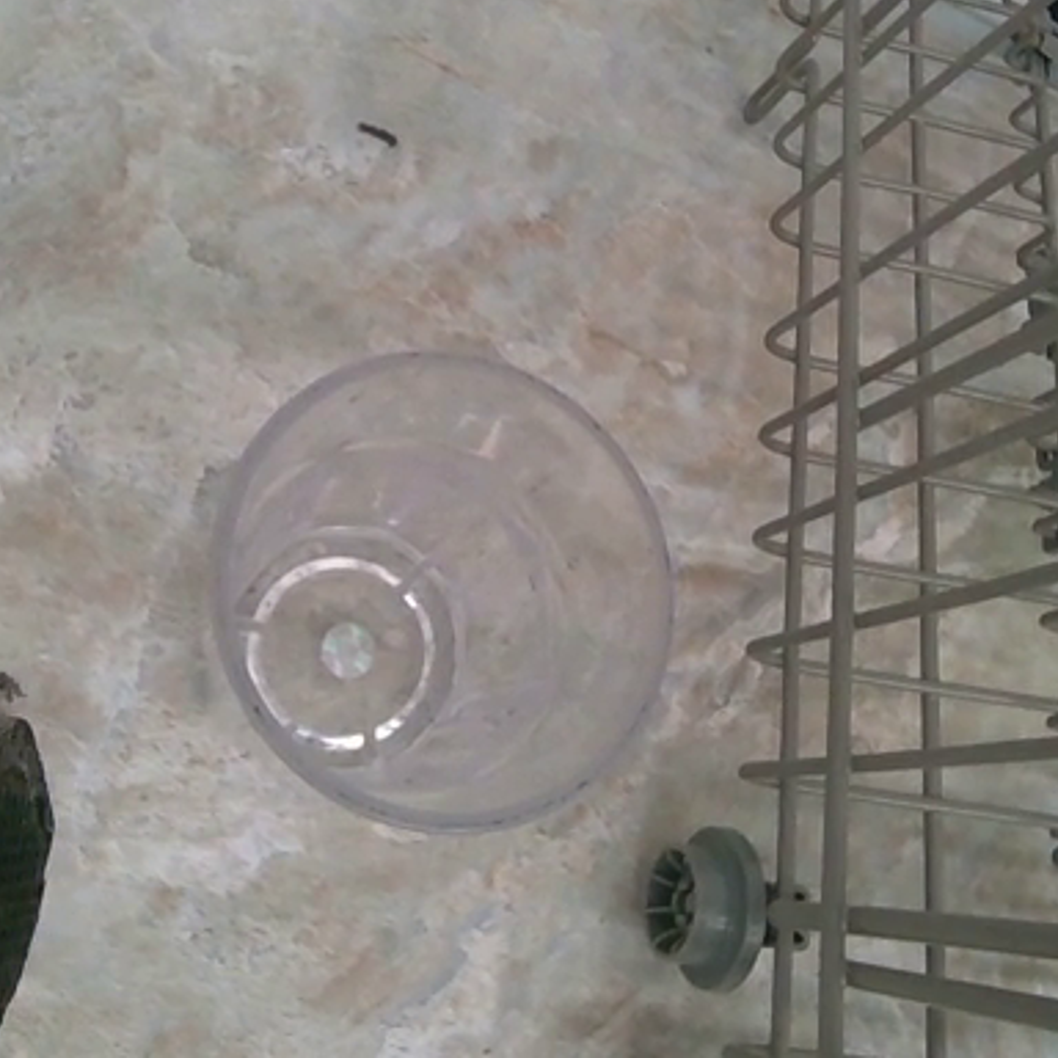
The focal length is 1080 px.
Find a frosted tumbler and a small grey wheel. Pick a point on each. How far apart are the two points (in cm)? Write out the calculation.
Frosted tumbler: at (442, 596), depth ≈ 27.7 cm
Small grey wheel: at (706, 885), depth ≈ 24.6 cm
Gap across the image ≈ 8.8 cm
Depth gap = 27.7 - 24.6 = 3.1 cm
Straight-line distance = √(gap across the image² + depth gap²) = √(8.8² + 3.1²) = 9.3 cm
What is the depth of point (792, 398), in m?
0.348
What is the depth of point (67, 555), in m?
0.244
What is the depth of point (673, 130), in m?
0.369
